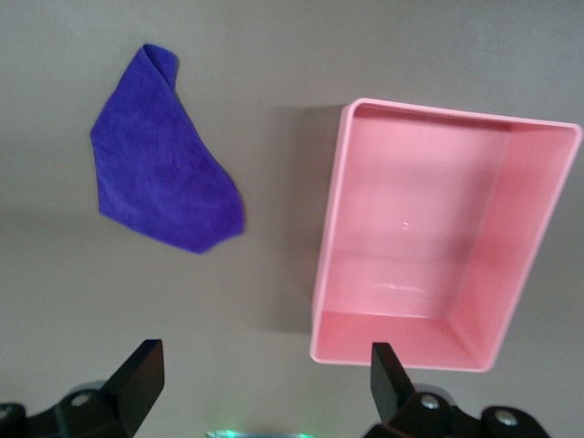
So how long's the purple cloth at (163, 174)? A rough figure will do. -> roughly 23 cm
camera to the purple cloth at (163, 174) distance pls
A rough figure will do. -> roughly 45 cm
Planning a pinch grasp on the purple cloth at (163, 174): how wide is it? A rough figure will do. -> roughly 15 cm
